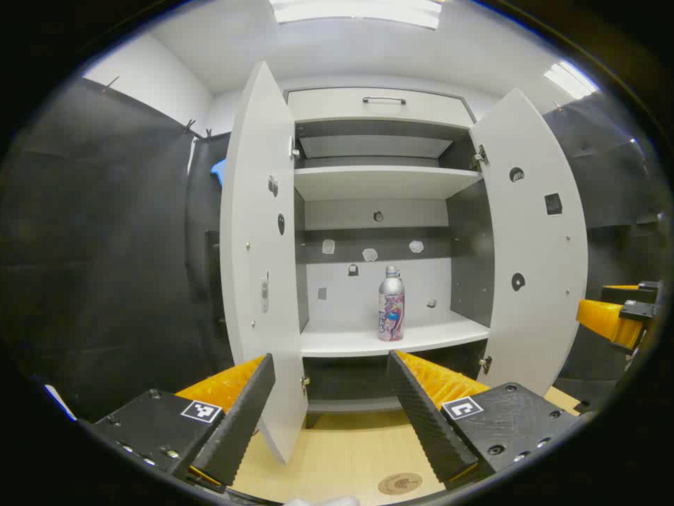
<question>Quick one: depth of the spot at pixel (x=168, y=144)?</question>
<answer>About 67.1 cm.</answer>
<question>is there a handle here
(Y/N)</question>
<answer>Y.</answer>
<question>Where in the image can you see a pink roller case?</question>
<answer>Pink roller case not found.</answer>
